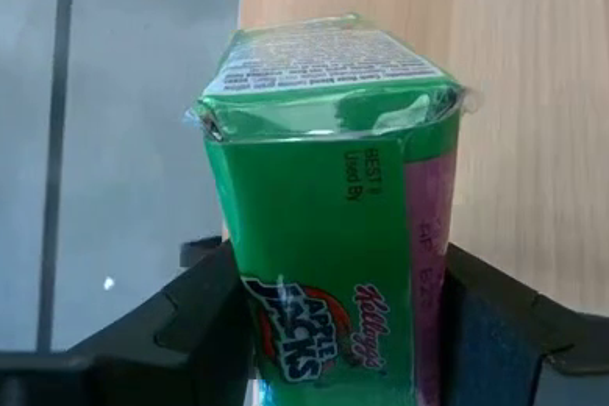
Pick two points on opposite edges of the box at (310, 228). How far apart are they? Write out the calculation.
Actual span ≈ 3.4 cm
Opposite edges: (227, 228), (448, 228)
Apparent span = 448 − 227 = 221 px
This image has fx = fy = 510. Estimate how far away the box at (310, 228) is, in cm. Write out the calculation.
Distance = focal length × actual span / apparent span = 510 × 3.4 / 221 = 7.8 cm
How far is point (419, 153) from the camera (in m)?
0.069
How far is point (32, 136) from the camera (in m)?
1.789
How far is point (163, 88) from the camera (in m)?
1.540
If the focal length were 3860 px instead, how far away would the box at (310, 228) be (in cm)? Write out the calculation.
Distance = focal length × actual span / apparent span = 3860 × 3.4 / 221 = 59.4 cm
